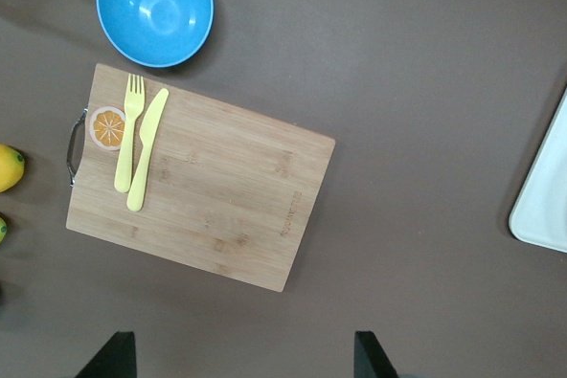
Left of the end effector or right of it, where's the orange at (107,121)? Left, that's it.
Looking at this wrist-camera photo, should the end effector go up or down to be pointed right at the orange at (107,121)? Looks like up.
How far must I push the gripper forward so the fingertips line up with the cutting board at (238,173)? About 13.9 in, forward only.
After going 5 in forward, am I still short of the orange at (107,121)? Yes
